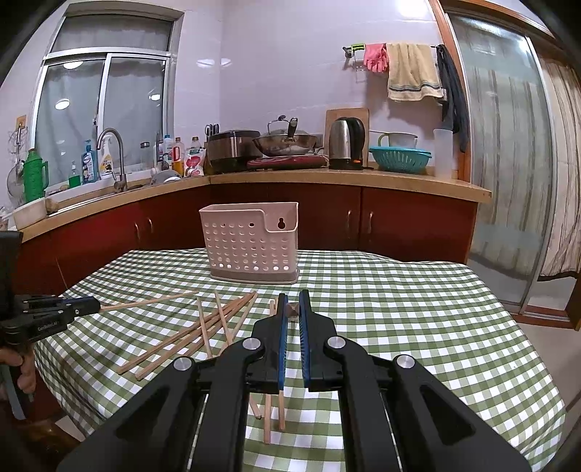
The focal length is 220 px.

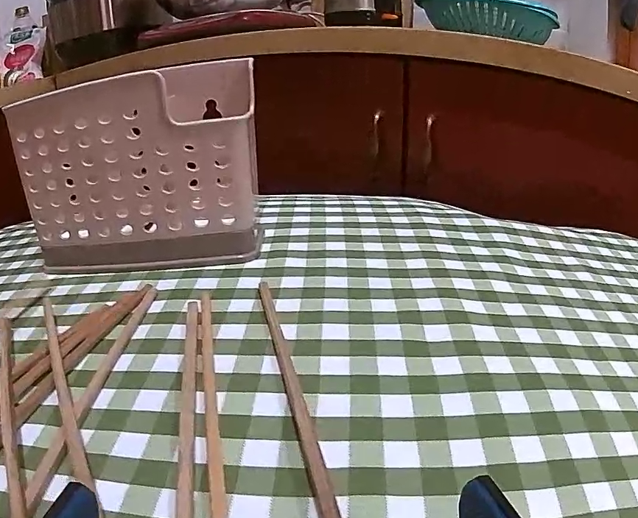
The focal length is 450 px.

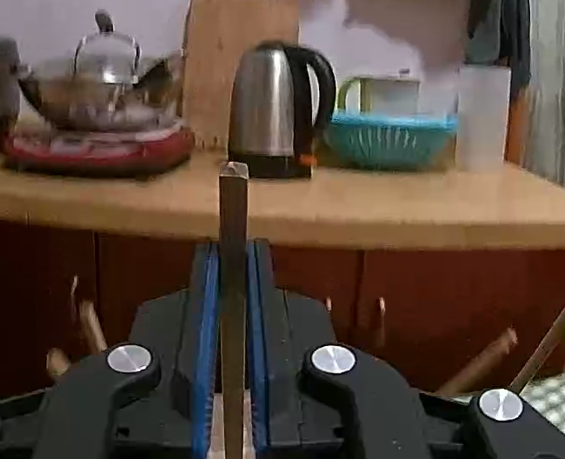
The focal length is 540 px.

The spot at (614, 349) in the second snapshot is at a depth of 23.4 cm.
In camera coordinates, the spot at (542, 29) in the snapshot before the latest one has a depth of 71.9 cm.
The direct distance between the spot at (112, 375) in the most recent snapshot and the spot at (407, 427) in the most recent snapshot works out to 4.4 cm.
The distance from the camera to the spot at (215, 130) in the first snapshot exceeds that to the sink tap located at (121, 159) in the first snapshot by 31.0 cm.
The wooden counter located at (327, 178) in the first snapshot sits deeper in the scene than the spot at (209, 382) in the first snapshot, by 63.0 cm.
